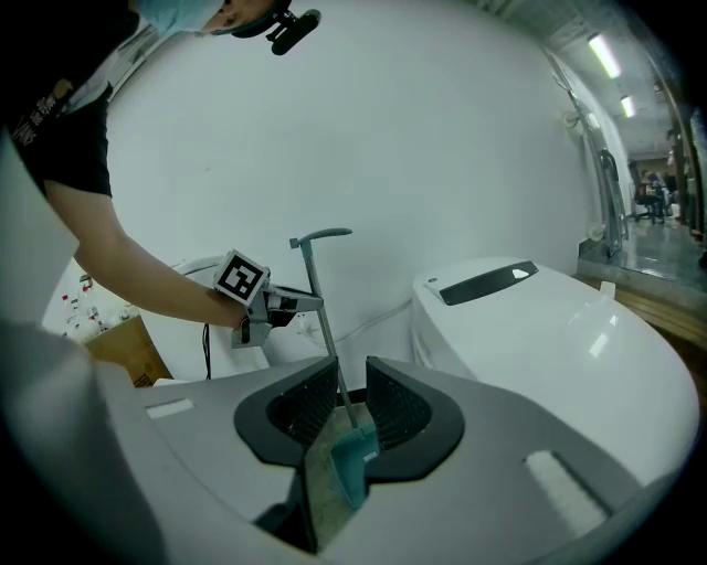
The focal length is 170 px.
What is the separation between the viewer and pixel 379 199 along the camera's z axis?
45.5cm

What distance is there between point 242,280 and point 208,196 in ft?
1.47

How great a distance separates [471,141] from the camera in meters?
0.42

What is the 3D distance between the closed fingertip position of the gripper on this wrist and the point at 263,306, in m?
0.22

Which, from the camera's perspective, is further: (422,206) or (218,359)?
(422,206)

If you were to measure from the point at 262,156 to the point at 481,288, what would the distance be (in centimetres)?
68.2

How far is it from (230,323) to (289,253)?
0.899ft

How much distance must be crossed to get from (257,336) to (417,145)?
0.66m

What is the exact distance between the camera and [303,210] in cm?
45.0

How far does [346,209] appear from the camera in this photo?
45.7cm

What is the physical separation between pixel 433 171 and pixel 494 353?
0.52 metres

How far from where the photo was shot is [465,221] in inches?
18.92

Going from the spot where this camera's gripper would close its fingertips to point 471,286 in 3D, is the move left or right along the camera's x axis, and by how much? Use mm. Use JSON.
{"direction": "right", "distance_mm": 257}

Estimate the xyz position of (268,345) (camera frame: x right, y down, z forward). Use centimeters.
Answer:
(-30.9, 24.7, 54.1)

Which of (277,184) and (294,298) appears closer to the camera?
(294,298)

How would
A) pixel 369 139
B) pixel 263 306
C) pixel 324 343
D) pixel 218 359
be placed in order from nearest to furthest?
pixel 263 306, pixel 218 359, pixel 369 139, pixel 324 343

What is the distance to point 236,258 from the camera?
22.6 cm

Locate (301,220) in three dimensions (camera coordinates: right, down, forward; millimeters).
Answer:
(-154, -167, 455)

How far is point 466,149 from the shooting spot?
42.9 centimetres

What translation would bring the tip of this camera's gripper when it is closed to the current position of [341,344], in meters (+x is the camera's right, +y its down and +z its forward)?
(-0.036, 0.177, 0.441)

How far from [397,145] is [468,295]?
46.9 centimetres

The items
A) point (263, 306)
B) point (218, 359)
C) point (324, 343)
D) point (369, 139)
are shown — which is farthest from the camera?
point (324, 343)

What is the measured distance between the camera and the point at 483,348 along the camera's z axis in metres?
0.20

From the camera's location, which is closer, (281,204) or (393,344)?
(281,204)

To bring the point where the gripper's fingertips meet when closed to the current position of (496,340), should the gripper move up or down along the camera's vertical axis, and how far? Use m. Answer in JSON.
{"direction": "down", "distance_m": 0.042}

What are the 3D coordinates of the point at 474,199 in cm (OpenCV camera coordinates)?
(40.9, -26.9, 46.6)

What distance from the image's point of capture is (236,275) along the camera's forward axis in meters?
0.23
